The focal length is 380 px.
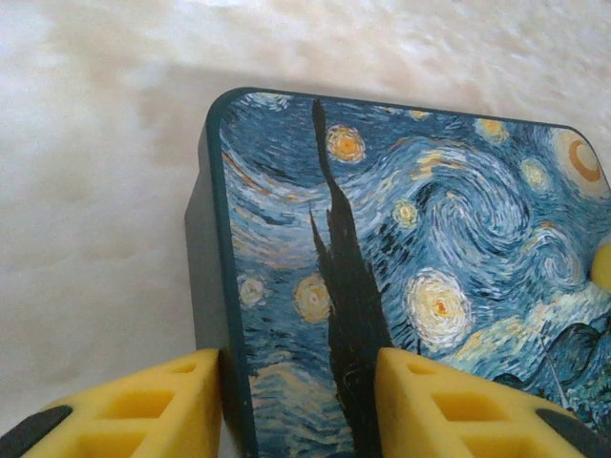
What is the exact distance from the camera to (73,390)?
130mm

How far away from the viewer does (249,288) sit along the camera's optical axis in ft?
0.287

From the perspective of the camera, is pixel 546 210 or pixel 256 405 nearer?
pixel 256 405

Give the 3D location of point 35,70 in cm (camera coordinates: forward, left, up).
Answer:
(15.9, 11.3, 7.0)

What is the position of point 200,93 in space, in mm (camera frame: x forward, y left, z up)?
(186, 49, 69)

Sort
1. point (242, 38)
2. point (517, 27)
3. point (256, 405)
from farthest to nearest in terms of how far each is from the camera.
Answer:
point (517, 27) > point (242, 38) > point (256, 405)

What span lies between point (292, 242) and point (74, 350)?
0.097 metres

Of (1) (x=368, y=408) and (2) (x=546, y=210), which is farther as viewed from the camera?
(2) (x=546, y=210)

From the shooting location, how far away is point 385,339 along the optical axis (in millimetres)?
97

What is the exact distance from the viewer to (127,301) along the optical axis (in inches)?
5.72

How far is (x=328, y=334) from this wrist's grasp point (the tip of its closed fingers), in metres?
0.012

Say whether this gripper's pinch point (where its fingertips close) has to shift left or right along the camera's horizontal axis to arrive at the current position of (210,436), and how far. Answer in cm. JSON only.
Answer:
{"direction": "left", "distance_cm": 1.9}

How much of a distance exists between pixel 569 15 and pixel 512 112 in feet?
0.623

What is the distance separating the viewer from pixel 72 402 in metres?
0.065

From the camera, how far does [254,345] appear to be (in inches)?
3.31

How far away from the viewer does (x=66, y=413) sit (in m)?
0.062

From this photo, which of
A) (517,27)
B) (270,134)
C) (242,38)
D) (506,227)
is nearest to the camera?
(270,134)

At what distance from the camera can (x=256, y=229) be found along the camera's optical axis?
9.3 centimetres

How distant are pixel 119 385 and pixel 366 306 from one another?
5.9 centimetres

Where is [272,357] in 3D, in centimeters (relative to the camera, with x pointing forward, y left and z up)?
(8.5, 0.6, -2.8)

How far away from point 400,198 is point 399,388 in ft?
0.189

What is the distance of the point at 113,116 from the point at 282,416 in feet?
0.484

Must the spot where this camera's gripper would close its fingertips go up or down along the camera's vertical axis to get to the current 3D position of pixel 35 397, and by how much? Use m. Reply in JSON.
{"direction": "down", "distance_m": 0.022}

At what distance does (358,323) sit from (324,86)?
16.4 centimetres

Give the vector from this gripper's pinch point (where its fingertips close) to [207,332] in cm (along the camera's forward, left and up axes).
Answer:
(1.9, 2.8, 0.4)

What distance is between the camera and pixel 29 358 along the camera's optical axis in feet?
0.421

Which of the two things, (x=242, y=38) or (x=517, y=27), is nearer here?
(x=242, y=38)
